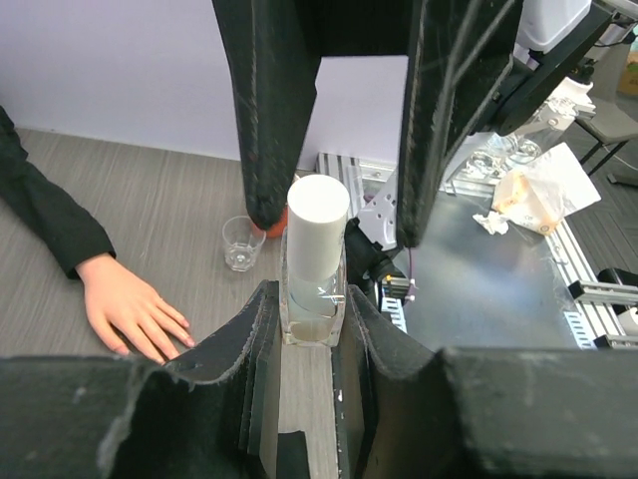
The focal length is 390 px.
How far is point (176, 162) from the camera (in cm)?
72.5
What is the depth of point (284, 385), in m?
0.534
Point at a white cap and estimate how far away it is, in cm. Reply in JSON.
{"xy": [317, 199], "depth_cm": 9.8}
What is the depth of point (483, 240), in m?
0.801
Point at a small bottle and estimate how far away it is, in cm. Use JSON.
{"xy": [313, 284], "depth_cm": 11.6}
